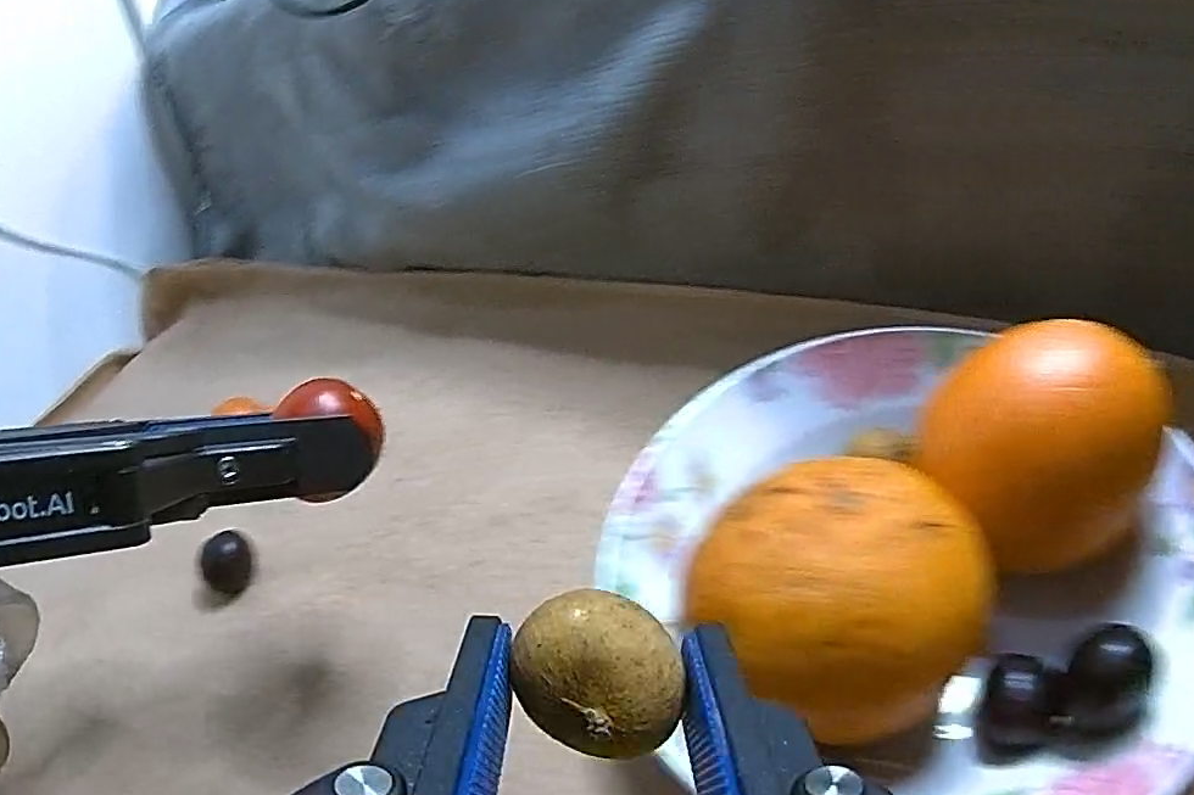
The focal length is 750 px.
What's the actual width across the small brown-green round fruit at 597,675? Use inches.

1

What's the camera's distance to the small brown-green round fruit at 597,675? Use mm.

105

